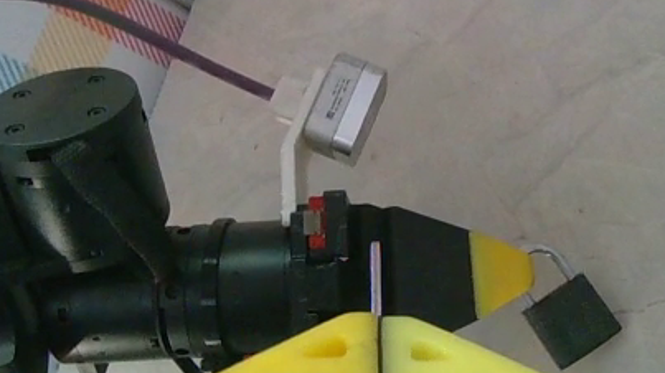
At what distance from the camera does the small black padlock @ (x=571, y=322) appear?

0.281 m

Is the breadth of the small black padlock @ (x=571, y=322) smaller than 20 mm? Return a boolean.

false

